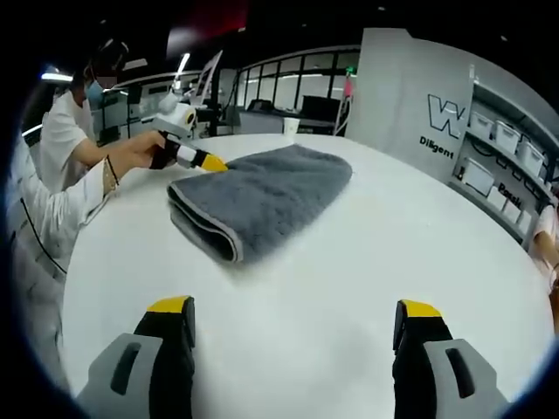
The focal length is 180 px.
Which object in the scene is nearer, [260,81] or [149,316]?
[149,316]

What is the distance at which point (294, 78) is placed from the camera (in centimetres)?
359.1

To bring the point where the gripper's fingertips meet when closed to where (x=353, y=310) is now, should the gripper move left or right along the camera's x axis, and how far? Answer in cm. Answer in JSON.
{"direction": "right", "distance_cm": 4.7}

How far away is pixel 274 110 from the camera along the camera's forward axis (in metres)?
2.528

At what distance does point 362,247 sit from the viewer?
22.8 centimetres

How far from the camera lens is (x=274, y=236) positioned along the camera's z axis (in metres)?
0.202

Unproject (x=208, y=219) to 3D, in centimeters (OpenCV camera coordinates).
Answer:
(-8.5, 0.2, 17.8)

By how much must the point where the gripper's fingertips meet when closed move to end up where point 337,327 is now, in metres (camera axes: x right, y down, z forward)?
(0.029, 0.039, 0.006)

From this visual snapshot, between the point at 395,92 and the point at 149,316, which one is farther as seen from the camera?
the point at 395,92

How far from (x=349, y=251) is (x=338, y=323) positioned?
9.9cm

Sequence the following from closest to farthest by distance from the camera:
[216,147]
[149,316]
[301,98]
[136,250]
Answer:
1. [149,316]
2. [136,250]
3. [216,147]
4. [301,98]

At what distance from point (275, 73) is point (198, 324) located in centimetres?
557.7

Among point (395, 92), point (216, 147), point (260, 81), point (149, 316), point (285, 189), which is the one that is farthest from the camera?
point (260, 81)

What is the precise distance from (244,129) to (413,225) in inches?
114.69

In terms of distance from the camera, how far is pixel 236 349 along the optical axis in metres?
0.107

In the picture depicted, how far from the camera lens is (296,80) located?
11.719 ft

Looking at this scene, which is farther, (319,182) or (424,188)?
(424,188)

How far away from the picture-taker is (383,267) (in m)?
0.199

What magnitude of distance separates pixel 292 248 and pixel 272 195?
3.26 inches

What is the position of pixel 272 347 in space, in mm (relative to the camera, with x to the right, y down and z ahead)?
(-13, 99, 114)

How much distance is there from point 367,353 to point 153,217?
0.989 feet

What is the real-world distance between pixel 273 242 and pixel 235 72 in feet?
22.870

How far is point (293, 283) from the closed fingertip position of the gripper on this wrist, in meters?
0.044

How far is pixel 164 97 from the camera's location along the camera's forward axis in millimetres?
223

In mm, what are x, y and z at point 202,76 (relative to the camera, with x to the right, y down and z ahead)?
(-420, -673, 612)

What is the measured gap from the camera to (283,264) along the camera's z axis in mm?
189

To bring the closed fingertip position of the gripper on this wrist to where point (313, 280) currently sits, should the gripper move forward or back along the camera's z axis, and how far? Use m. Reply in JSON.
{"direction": "forward", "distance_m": 0.048}
